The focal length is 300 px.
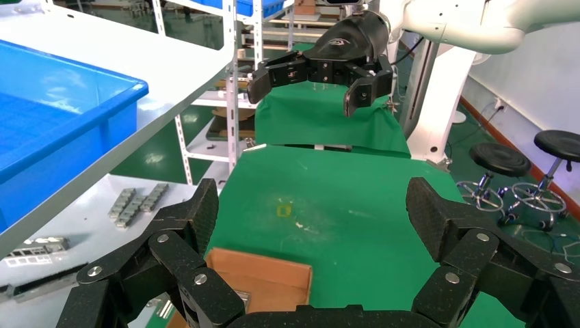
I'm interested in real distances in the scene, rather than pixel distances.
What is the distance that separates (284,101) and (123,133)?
1068mm

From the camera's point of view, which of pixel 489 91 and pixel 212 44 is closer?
pixel 489 91

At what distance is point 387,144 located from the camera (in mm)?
1391

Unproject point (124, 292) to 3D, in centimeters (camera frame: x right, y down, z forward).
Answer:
(-5.3, 4.0, 9.5)

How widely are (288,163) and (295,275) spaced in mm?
400

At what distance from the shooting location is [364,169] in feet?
2.765

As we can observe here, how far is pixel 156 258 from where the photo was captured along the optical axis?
100 mm

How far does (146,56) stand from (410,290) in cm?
68.8

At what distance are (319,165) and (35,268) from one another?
28.29 inches

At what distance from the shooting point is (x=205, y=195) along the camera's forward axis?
0.449 ft

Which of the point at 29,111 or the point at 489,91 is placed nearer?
the point at 29,111

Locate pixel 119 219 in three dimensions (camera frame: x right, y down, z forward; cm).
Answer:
(-44.5, 13.5, 76.8)

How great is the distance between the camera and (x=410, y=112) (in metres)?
1.862

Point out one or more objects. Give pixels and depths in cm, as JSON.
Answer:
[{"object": "box", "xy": [273, 277], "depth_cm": 51.4}]

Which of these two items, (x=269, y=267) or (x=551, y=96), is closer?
(x=269, y=267)

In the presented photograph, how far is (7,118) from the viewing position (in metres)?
0.363

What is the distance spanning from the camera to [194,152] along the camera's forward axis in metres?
1.760

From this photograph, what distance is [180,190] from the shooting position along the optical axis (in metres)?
0.902
